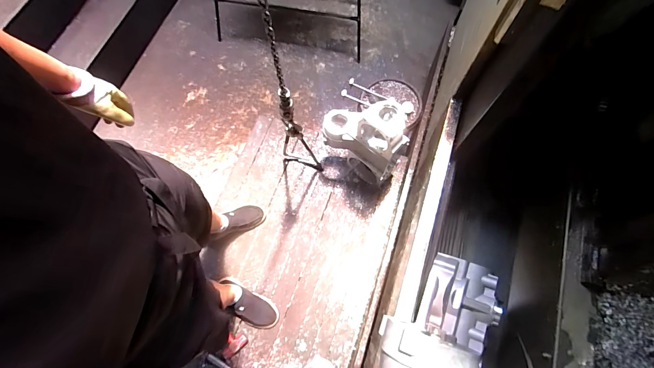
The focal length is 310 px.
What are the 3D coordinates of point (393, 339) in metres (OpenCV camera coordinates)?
(0.139, 0.325, 0.647)

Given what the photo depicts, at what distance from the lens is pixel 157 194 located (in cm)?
42.6

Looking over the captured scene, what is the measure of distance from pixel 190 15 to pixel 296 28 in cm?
70.2

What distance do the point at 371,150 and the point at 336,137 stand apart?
15.2 centimetres

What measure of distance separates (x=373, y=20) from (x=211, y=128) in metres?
1.262

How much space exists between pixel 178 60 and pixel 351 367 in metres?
1.946

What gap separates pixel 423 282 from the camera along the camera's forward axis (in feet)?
2.604

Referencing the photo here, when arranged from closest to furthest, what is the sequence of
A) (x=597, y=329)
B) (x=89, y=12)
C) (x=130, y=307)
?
(x=130, y=307) → (x=597, y=329) → (x=89, y=12)

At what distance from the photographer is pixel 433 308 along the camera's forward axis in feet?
2.452

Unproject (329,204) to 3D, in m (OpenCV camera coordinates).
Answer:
(0.011, 0.093, 1.414)

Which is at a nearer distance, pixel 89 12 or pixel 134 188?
pixel 134 188

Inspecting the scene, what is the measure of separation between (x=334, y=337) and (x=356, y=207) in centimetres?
54.4

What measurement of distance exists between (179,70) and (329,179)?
1.250 meters

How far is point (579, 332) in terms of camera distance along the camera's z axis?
64.1 cm

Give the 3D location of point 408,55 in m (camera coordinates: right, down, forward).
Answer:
(0.499, -0.783, 1.894)

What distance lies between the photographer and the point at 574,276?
682mm

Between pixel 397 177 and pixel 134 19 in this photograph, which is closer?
pixel 397 177

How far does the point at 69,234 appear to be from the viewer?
258mm

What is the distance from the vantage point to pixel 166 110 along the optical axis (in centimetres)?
184.8

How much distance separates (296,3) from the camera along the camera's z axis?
2094 mm

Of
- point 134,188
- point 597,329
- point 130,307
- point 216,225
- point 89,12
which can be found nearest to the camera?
point 130,307

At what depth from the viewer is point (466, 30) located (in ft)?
4.999

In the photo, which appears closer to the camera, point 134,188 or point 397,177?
point 134,188
